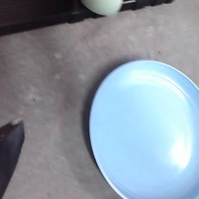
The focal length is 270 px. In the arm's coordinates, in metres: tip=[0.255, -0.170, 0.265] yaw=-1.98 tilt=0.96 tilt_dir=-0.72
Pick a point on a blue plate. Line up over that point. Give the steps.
Blue plate: pixel (154, 132)
Going straight down, the gripper lands at: (47, 185)
Gap right in the picture ≈ 0.137 m
Gap up in the picture ≈ 0.072 m
Picture right, in the arm's axes = (cos(yaw), sin(yaw)) = (cos(-1.98), sin(-1.98)) = (-0.398, -0.917)
Picture up, in the arm's axes = (-sin(yaw), cos(yaw)) = (0.917, -0.398)
Move = gap right × picture right + gap up × picture up = 0.137 × (-0.398, -0.917) + 0.072 × (0.917, -0.398) = (0.011, -0.154) m
Goal = tip + move = (0.255, -0.170) + (0.011, -0.154) = (0.266, -0.324) m
Length of the move = √(0.011² + (-0.154)²) = 0.154 m
Lined up before moving (within 0.02 m)? 0.154 ≥ 0.02, so no
